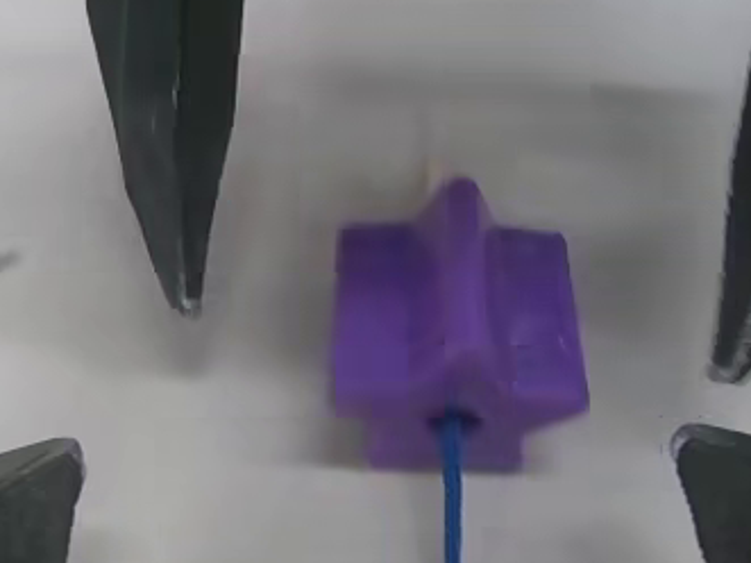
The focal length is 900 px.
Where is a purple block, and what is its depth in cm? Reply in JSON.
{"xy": [452, 303], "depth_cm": 10.8}
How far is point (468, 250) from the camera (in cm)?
11.2
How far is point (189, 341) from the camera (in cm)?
13.4
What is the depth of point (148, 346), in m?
0.134
